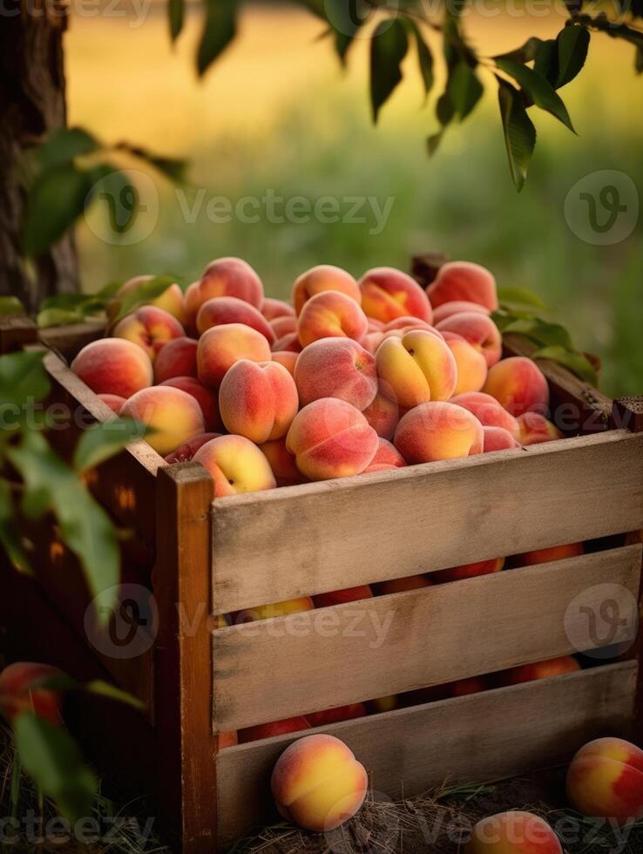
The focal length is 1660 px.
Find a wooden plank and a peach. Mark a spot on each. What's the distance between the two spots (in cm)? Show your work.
Wooden plank: at (418, 639), depth: about 133.2 cm
Peach: at (318, 782), depth: about 127.9 cm
Gap across the image: about 13.2 cm
Depth gap = 133.2 - 127.9 = 5.3 cm
Straight-line distance = sqrt(gap across the image^2 + depth gap^2) = sqrt(13.2^2 + 5.3^2) = 14.2 cm
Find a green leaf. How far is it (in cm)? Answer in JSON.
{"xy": [56, 765], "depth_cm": 95.0}
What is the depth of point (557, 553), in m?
1.395
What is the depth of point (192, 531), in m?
1.220
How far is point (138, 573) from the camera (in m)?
1.342
